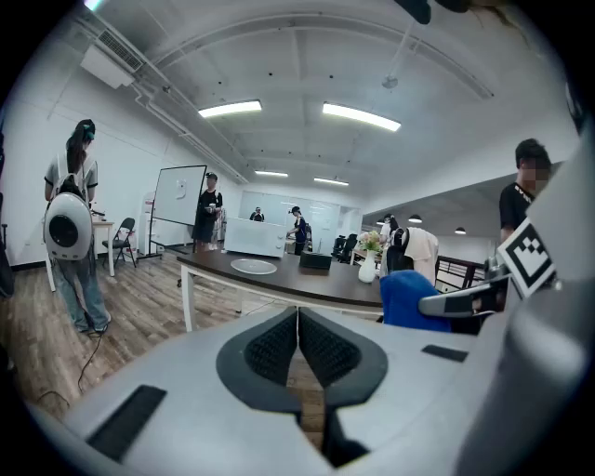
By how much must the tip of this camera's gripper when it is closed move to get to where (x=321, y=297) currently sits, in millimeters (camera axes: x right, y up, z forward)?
(102, -206, 454)

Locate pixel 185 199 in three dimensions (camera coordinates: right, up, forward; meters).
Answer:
(-1.670, 0.575, 1.778)

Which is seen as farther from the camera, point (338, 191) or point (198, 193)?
point (338, 191)

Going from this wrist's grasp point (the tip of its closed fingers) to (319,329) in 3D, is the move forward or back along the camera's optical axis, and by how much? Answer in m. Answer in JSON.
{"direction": "back", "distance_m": 0.029}

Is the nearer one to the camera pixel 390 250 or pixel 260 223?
pixel 390 250

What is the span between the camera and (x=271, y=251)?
41.96 inches

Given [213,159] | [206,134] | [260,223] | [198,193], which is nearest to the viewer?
[260,223]

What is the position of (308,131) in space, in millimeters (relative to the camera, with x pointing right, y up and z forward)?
(361, 2983, 3400)

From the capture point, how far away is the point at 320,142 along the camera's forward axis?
12.546 ft

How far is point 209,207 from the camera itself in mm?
2086

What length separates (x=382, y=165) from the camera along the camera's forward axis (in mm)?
4133

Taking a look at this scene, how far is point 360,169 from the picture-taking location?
4686 mm

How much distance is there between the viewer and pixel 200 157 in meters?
3.346

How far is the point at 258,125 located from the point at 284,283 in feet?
14.599

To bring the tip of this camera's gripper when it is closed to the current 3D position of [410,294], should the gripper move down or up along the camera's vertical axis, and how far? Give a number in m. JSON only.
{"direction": "down", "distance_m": 0.030}

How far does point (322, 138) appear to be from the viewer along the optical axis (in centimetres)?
358.0

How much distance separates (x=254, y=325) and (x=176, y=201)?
261.8cm

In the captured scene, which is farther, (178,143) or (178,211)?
(178,143)

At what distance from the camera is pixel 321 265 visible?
1.001m

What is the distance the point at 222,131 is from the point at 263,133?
1.255 metres

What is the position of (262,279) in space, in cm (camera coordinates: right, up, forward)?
(-15.1, -19.5, 62.3)

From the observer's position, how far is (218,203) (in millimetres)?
2257

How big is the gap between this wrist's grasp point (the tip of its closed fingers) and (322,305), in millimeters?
529

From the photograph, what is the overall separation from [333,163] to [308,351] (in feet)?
18.297

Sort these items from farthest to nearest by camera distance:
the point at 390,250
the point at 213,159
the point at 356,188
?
the point at 356,188, the point at 213,159, the point at 390,250

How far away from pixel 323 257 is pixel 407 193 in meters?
3.699

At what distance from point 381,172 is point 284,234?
5.238m
